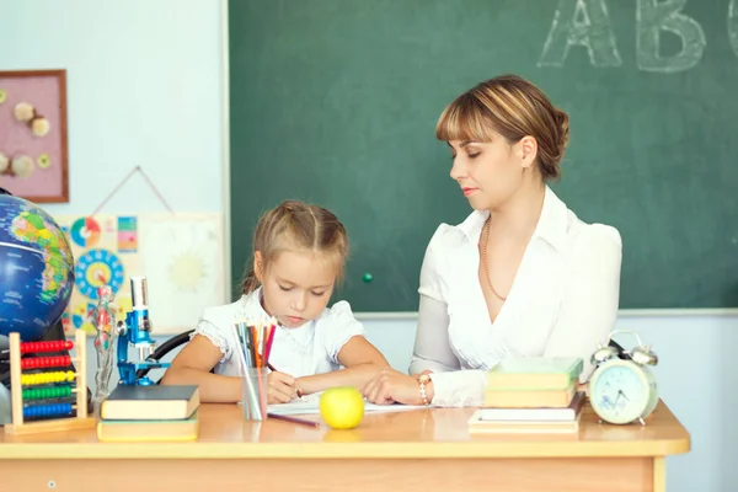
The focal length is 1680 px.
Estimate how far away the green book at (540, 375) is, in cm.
301.7
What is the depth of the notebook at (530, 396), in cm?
301.3
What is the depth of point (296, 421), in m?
3.14
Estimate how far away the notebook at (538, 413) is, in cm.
300.4
